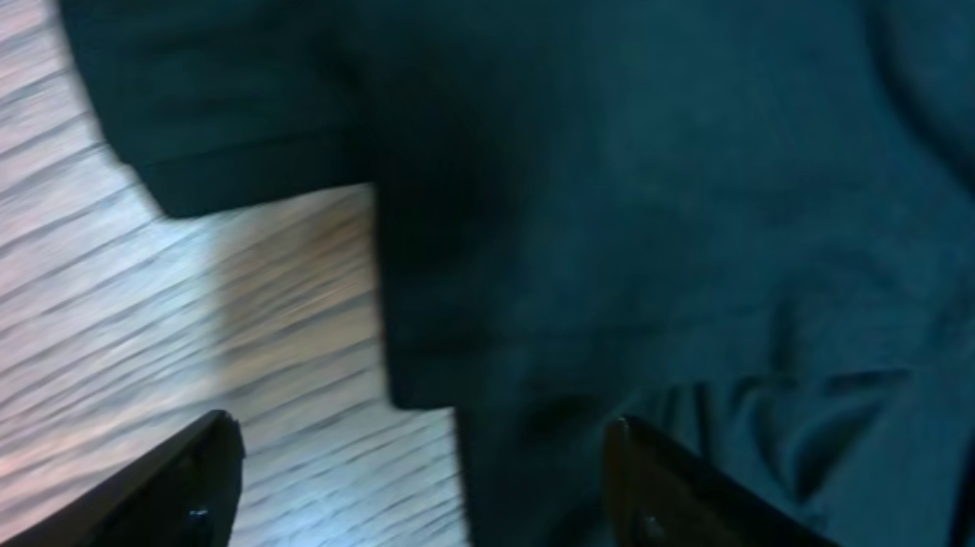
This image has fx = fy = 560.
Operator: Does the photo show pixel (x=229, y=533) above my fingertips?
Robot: No
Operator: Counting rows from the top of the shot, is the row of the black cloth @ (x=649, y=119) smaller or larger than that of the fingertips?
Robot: Smaller
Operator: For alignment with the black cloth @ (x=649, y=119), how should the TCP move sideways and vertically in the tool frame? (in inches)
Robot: 2.1 inches right, then 1.7 inches up
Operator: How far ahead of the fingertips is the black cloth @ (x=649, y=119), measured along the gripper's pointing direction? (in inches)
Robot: Approx. 2.4 inches
